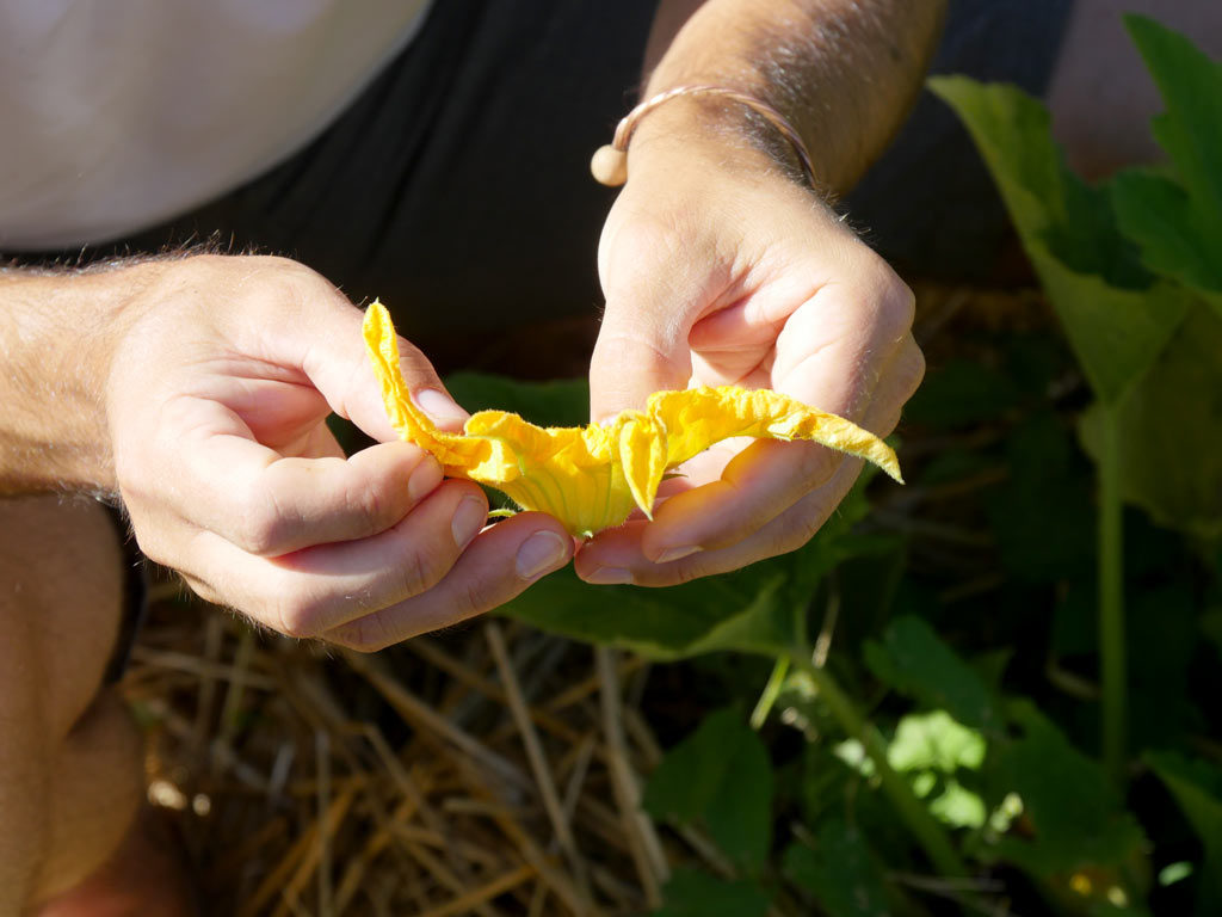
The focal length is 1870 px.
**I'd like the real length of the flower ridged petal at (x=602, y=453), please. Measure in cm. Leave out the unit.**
12.7

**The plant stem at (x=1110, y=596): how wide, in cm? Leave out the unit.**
0.9

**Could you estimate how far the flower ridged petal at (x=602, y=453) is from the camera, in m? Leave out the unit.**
0.475

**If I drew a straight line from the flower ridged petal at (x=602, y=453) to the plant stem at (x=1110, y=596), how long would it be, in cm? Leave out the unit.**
32.4

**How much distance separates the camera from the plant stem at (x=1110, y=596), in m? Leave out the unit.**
0.727

